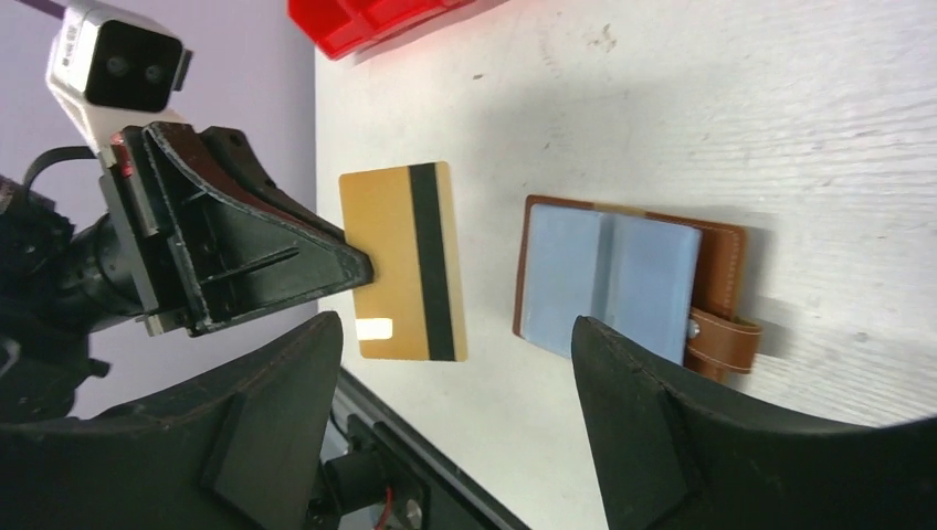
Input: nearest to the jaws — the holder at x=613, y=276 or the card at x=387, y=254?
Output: the card
